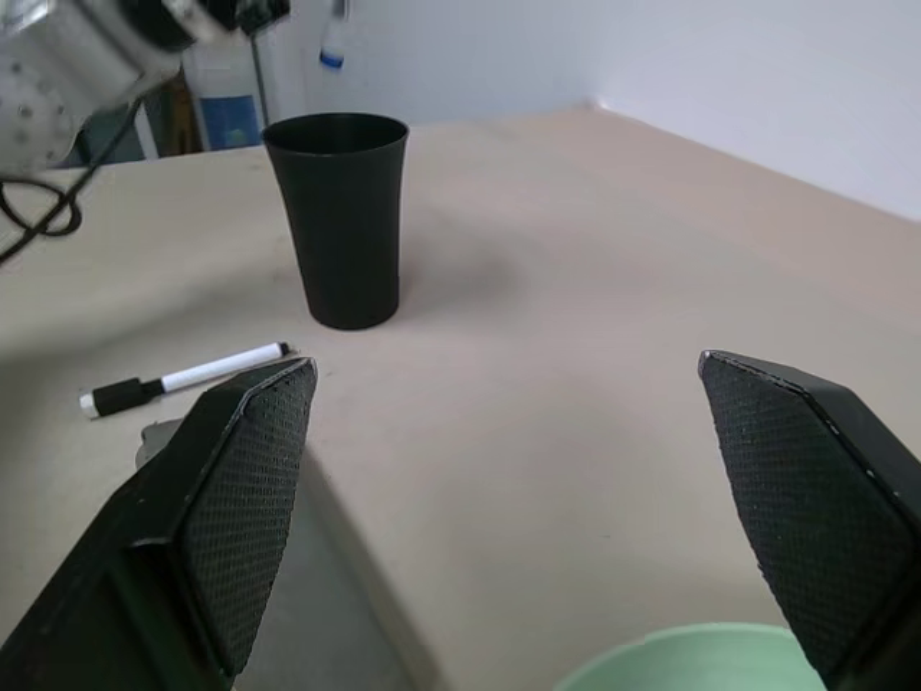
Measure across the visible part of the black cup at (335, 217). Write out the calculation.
Physical size ≈ 13.1 cm
Edge pixels: (335, 114), (335, 327)
Apparent size = 327 - 114 = 213 px
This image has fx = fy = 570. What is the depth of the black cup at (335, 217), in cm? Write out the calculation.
Distance from the camera = focal length × physical size / apparent size = 570 × 13.1 / 213 = 35.1 cm
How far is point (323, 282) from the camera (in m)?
0.344
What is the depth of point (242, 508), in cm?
7.0
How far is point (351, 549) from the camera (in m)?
0.228
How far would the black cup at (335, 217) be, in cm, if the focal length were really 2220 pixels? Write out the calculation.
Distance from the camera = focal length × physical size / apparent size = 2220 × 13.1 / 213 = 136.5 cm
